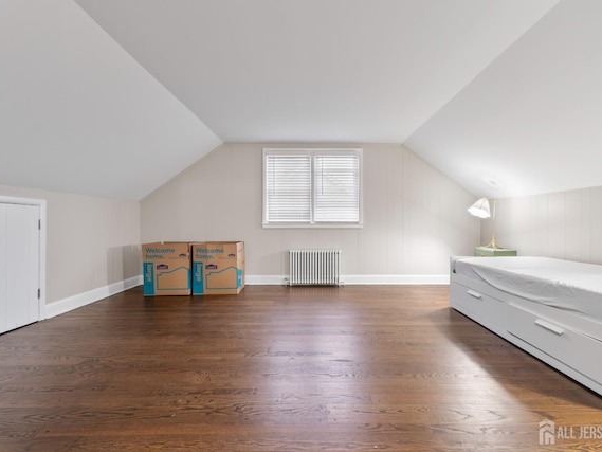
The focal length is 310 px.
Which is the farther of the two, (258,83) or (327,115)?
(327,115)

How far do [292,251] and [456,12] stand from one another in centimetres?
377

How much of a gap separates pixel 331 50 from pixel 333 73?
0.38 meters

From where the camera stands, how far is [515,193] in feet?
13.7

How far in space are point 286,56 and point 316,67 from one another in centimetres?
30

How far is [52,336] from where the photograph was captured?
9.59ft

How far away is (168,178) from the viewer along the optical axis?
203 inches

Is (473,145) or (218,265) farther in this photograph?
(218,265)

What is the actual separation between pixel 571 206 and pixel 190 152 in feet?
16.2

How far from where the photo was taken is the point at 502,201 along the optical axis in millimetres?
4618

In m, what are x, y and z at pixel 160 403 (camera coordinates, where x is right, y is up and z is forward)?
(-0.79, -1.01, 1.80)

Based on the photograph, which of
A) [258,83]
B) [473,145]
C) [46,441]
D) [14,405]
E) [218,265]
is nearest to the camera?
[46,441]

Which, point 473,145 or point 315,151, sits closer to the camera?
point 473,145

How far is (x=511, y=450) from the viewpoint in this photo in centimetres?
140

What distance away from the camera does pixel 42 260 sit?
11.0ft

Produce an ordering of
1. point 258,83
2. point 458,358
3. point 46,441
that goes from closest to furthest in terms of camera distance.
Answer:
point 46,441 < point 458,358 < point 258,83

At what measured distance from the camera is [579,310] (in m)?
1.94

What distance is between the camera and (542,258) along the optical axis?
3523 mm

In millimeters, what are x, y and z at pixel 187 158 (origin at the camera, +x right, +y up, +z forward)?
(-1741, 1046, 4911)

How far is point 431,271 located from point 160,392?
14.5 feet

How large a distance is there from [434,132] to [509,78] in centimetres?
163

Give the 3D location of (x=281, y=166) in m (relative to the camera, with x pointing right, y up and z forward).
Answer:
(-0.31, 0.99, 5.24)

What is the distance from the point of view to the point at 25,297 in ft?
10.5
